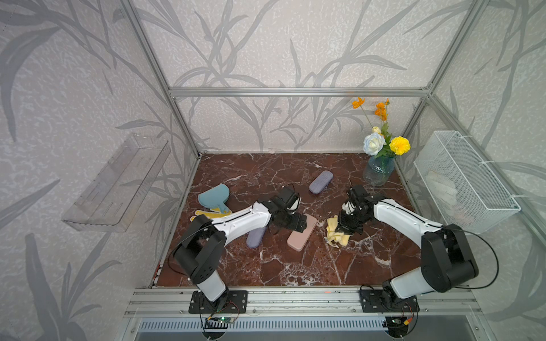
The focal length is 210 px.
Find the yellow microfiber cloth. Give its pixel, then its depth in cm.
(333, 236), 81.6 cm
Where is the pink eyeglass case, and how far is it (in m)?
(297, 240), 0.878 m
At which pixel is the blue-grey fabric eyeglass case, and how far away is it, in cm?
(254, 237), 87.7 cm
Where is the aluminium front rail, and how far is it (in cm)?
(262, 303), 76.7 cm
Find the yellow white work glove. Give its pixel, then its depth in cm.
(214, 212), 97.9 cm
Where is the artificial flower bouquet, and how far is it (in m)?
(389, 148), 0.861 m
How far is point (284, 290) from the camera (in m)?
0.781
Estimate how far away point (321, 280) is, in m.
0.801
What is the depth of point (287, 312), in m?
0.742
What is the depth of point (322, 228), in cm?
93.9
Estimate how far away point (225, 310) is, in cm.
73.1
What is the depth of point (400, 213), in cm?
56.1
